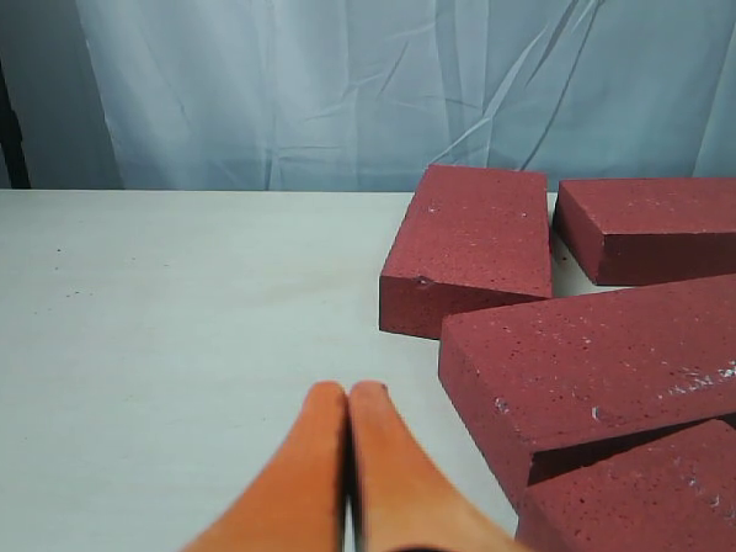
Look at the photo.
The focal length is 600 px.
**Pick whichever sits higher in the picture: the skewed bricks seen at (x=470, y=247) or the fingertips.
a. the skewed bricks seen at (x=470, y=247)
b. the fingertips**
a.

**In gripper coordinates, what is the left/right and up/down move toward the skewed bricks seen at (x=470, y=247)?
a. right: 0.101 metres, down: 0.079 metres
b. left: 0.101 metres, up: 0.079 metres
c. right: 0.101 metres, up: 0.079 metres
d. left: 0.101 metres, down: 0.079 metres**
a.

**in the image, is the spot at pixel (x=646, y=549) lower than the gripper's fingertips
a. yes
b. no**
a.

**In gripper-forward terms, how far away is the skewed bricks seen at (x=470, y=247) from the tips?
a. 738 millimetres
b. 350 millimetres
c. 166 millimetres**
b.

